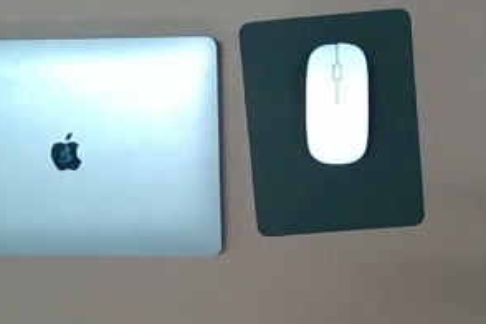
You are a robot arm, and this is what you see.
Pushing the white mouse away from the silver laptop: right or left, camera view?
right
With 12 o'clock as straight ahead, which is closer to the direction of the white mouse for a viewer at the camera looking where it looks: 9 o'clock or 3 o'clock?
3 o'clock
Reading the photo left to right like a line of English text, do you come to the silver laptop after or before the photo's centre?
before
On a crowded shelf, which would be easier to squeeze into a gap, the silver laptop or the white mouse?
the white mouse
